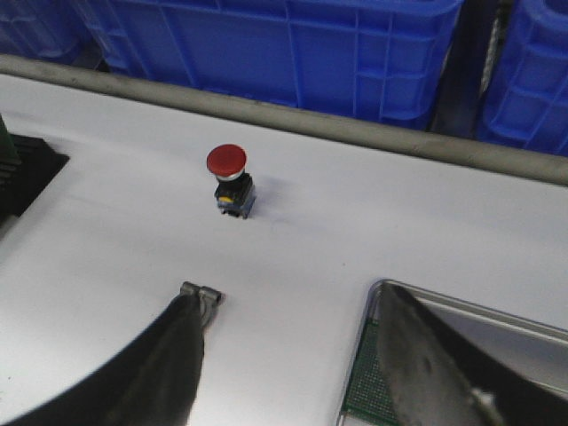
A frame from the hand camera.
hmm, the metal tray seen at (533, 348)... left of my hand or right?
right
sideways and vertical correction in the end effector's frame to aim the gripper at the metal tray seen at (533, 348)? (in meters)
right 0.199 m, down 0.163 m
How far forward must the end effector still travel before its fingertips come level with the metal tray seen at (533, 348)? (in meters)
0.195 m
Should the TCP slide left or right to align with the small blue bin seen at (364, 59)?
right
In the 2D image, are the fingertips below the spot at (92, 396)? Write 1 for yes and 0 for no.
0
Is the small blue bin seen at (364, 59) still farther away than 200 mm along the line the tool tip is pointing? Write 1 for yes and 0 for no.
1
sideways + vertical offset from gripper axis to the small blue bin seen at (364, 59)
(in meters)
right 0.072 m, up 0.052 m
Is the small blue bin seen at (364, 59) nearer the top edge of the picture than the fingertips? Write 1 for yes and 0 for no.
1
